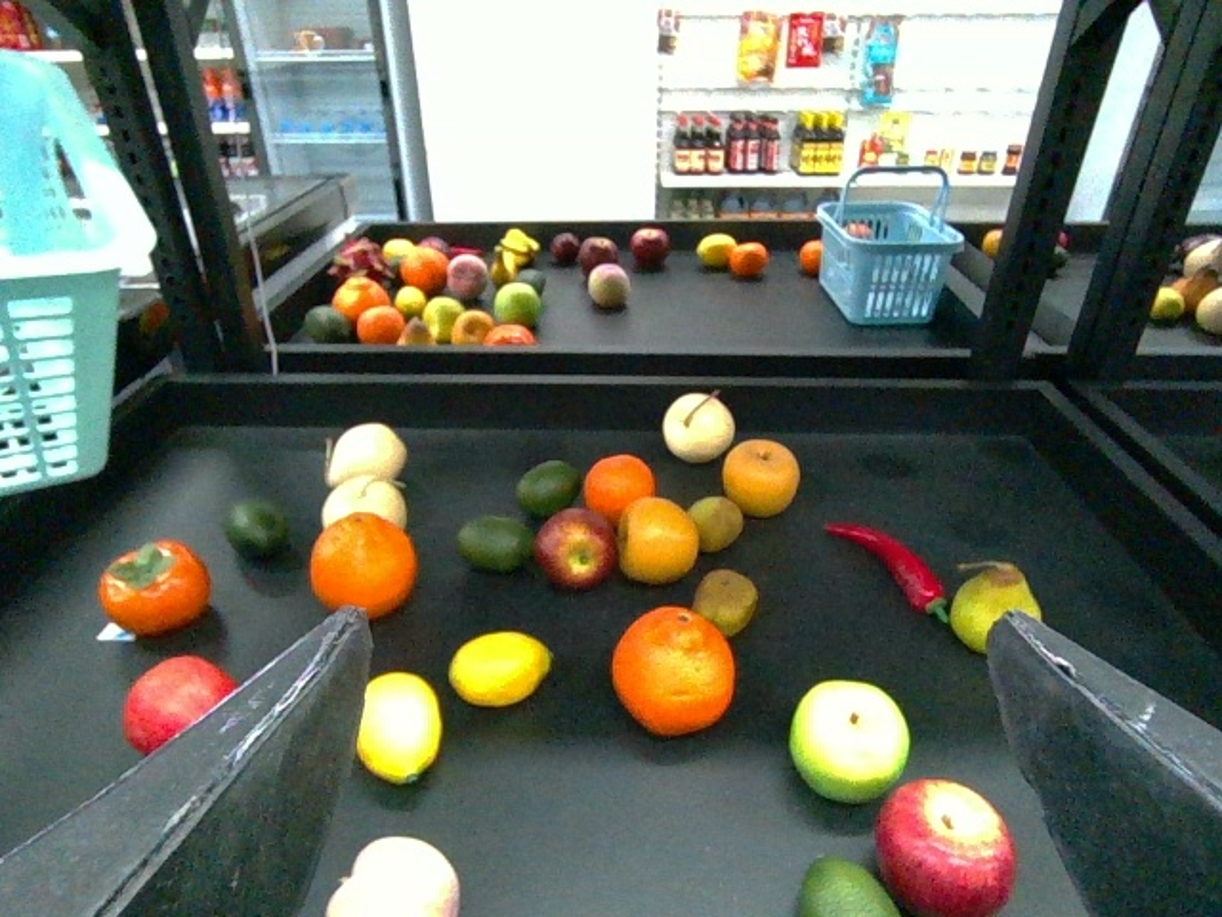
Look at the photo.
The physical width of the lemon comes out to 84 millimetres.
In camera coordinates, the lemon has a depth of 618 millimetres.
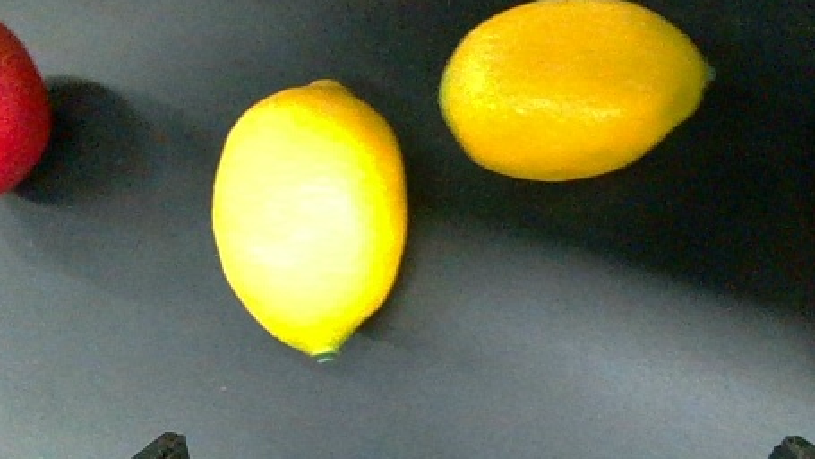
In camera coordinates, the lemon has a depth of 219 millimetres.
